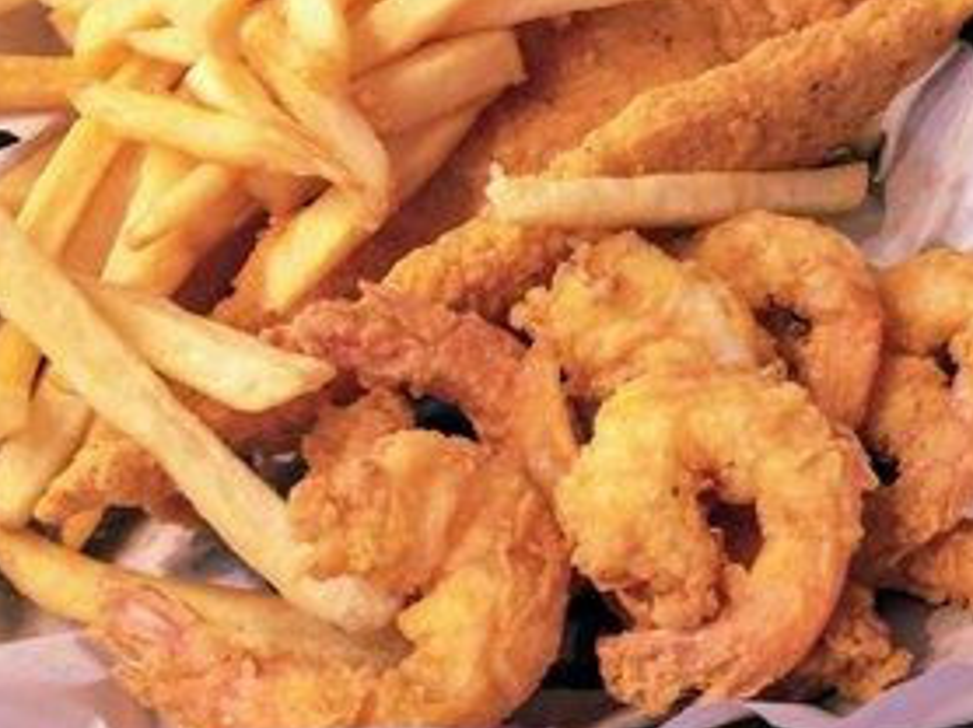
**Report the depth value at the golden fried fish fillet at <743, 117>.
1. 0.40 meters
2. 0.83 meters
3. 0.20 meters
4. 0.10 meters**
1

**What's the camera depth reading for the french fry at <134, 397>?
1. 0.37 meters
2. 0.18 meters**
1

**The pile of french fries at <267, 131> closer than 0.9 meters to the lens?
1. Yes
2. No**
1

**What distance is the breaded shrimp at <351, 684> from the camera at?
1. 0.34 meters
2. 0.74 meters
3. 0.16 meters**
1

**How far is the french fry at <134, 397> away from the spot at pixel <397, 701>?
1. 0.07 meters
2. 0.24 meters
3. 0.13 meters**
1

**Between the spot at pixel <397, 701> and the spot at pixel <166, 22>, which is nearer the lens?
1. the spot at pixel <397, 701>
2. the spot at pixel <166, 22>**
1

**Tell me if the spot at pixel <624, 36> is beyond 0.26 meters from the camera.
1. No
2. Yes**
2

